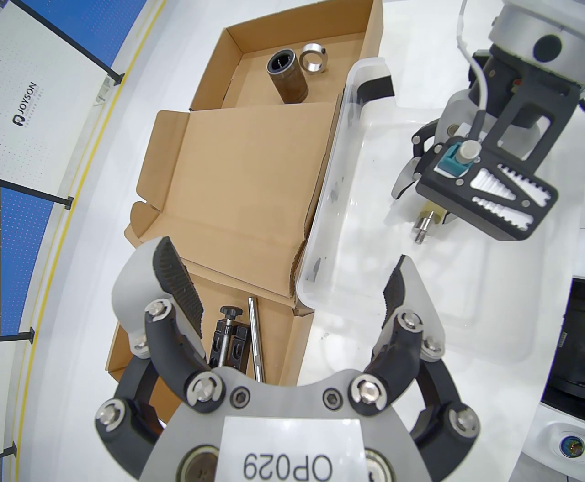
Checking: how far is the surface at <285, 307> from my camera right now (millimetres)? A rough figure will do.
329

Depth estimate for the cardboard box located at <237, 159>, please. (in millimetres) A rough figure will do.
350

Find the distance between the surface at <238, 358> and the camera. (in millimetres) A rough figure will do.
323

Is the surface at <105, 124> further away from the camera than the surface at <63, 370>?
yes

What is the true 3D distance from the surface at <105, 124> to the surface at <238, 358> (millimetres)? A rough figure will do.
2940

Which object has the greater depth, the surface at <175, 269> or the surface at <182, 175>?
surface at <182, 175>

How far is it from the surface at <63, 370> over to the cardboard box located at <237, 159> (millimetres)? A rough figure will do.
2507

